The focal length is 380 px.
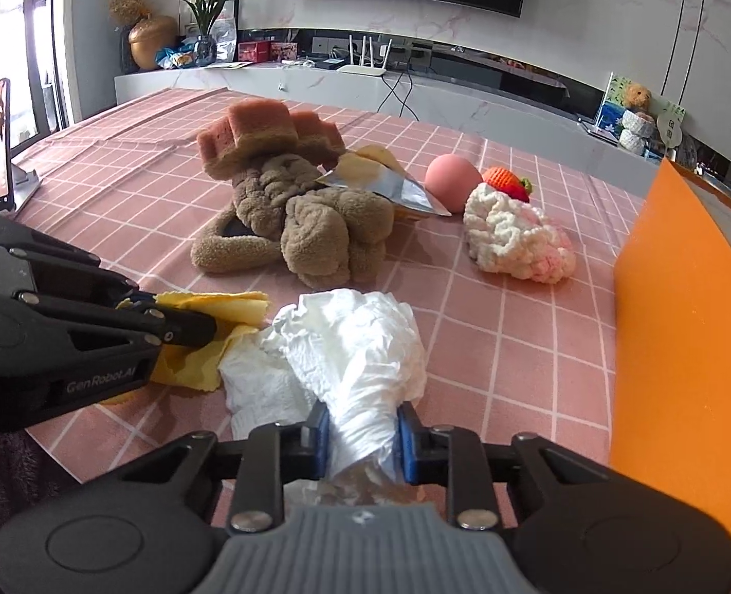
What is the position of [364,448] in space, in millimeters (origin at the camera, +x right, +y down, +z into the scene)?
(0, 44, 106)

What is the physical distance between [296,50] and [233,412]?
6.669 ft

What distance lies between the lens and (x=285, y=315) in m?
0.155

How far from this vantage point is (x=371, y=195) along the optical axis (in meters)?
0.222

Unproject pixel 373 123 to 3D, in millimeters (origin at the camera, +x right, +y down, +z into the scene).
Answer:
(11, -253, 523)

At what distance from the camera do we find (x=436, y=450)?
0.309ft

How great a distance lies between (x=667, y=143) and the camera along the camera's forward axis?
1159 mm

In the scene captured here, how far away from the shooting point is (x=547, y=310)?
246mm

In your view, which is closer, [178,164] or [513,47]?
[178,164]

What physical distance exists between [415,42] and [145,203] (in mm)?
1631

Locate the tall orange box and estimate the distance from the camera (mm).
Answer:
(690,342), 125 mm

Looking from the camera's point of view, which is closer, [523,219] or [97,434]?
[97,434]

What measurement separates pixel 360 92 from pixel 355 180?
144.7 centimetres

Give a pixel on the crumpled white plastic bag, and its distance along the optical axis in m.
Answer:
(356,347), 0.141 m

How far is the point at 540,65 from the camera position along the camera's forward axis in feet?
4.328

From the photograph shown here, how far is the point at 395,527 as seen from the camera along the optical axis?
0.171 feet

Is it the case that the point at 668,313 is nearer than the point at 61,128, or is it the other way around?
the point at 668,313

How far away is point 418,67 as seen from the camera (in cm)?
152.7

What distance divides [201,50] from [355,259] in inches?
82.48
